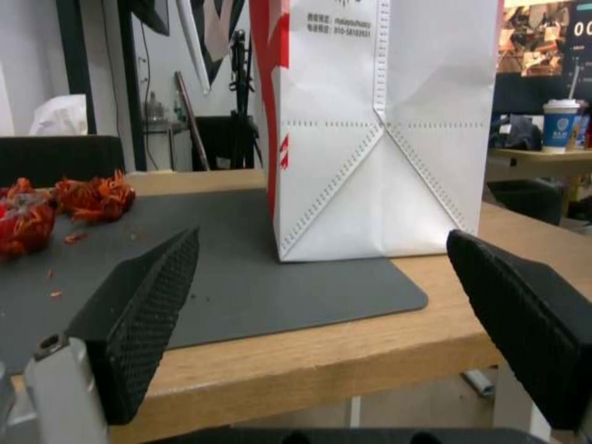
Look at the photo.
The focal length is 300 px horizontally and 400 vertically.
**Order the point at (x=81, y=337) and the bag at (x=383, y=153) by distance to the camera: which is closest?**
The point at (x=81, y=337).

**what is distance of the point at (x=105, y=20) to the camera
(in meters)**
1.02 meters.

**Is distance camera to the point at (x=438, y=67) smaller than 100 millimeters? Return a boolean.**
False

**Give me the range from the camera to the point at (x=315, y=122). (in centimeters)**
25 centimeters.

